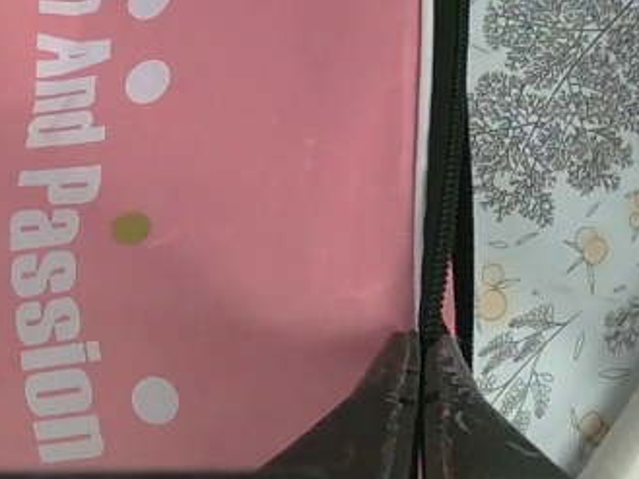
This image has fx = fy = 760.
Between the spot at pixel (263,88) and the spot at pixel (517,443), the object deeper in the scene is the spot at pixel (263,88).
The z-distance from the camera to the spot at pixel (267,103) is 17.6 cm.
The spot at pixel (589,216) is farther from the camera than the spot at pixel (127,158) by 9.8 cm.
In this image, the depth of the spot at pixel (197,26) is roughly 19.0 cm.
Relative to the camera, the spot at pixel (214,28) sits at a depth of 18.9 cm.
